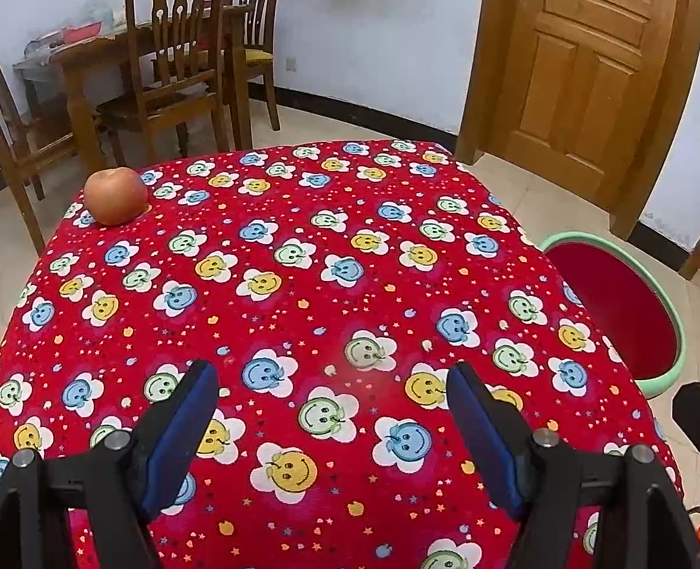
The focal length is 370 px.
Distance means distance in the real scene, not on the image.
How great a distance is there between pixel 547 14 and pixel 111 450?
1971mm

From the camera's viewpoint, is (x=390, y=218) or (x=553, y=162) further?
(x=553, y=162)

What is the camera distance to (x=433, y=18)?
135.0cm

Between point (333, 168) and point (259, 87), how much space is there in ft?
7.00

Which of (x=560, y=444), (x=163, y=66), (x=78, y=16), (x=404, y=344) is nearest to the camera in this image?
(x=560, y=444)

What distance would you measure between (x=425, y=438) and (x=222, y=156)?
0.44m

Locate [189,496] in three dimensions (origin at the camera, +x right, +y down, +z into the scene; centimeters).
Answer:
(-9.3, 12.6, 17.4)

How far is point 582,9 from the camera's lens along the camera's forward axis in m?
1.05

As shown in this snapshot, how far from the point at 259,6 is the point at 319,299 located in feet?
5.99

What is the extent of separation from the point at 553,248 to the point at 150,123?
120.9 centimetres

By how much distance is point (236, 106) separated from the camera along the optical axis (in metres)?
1.40

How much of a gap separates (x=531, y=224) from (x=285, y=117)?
1520 millimetres

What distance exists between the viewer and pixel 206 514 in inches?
6.63

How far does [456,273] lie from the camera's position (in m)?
0.32

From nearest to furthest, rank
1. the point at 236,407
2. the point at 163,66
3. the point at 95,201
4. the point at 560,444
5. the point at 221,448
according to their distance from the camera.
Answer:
the point at 560,444 < the point at 221,448 < the point at 236,407 < the point at 95,201 < the point at 163,66

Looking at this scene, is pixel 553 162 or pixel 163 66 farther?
pixel 553 162

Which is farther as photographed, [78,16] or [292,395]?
[78,16]

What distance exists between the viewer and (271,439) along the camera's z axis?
208 millimetres

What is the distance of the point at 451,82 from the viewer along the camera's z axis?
4.989 feet

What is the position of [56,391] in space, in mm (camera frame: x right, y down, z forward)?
(-223, 86, 204)

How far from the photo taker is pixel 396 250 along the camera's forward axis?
1.111 feet

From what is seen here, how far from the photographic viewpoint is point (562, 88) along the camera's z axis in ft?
4.47

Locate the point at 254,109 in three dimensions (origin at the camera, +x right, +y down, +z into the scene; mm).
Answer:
(-610, -1122, 2102)
